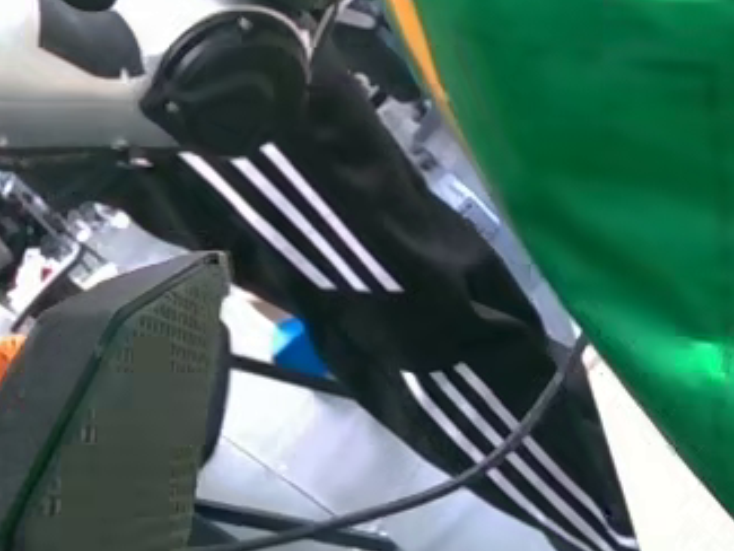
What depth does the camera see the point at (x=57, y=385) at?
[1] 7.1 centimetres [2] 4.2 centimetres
1
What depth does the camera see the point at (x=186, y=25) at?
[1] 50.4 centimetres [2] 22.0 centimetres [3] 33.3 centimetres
3
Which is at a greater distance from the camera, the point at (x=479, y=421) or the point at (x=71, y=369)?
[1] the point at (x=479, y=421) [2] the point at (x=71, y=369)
1
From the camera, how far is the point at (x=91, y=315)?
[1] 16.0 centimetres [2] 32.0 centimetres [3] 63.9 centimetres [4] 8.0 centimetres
4
